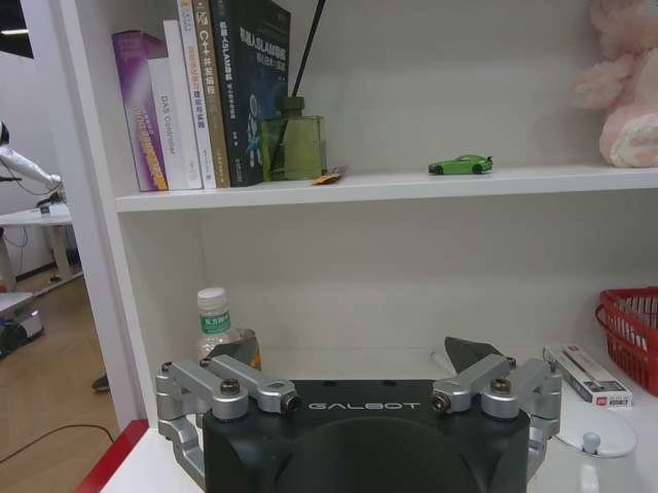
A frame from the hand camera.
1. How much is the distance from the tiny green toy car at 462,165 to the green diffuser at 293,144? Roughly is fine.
235 mm or so.
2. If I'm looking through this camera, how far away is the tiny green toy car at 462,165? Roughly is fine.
About 524 mm.
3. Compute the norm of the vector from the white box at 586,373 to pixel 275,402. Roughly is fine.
It comes to 666 mm.
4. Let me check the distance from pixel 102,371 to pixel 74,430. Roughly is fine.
I get 479 mm.
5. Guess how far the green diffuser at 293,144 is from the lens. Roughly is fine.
Roughly 581 mm from the viewpoint.
